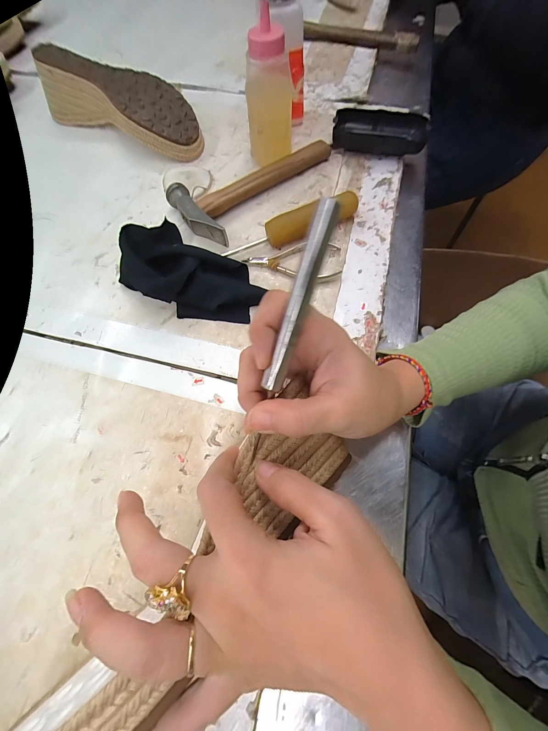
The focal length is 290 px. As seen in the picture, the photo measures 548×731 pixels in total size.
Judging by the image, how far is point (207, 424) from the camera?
0.245 metres

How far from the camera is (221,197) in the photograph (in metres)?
0.321

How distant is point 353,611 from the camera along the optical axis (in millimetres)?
110

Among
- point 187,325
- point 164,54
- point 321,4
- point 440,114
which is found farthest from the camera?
point 440,114

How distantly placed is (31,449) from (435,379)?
325mm

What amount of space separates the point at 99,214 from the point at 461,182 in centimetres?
83.0

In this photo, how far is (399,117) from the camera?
1.163 feet

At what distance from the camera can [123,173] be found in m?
0.369

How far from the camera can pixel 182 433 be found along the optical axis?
9.45 inches

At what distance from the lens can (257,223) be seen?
329 millimetres

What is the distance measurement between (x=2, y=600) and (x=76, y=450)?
10.3 cm

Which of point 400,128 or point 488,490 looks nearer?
point 488,490

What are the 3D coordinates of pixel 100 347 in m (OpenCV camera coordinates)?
(-0.167, -0.017, 0.276)

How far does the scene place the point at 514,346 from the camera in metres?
0.228

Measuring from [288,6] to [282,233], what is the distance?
0.226 meters

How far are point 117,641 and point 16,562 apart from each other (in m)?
0.162

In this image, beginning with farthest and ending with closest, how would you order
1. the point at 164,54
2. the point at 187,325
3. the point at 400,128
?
1. the point at 164,54
2. the point at 400,128
3. the point at 187,325

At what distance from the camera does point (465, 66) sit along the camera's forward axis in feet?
1.842

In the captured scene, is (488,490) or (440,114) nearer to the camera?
(488,490)

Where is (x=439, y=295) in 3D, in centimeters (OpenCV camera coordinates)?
(53.7, -22.7, 93.0)

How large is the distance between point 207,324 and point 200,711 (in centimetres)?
24.8

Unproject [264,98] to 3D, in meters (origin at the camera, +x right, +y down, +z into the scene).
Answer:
(-0.010, -0.278, 0.298)

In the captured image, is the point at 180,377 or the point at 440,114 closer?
the point at 180,377
